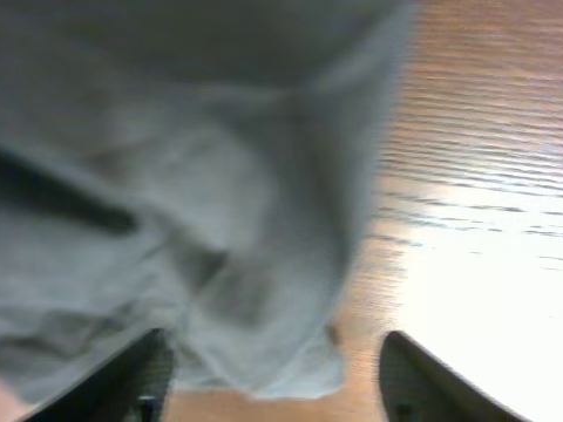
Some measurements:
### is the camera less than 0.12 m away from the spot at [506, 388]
no

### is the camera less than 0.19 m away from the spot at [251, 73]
yes

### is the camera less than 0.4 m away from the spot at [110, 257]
yes

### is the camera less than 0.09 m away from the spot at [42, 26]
no

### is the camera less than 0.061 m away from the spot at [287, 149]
no

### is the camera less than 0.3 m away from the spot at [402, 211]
yes

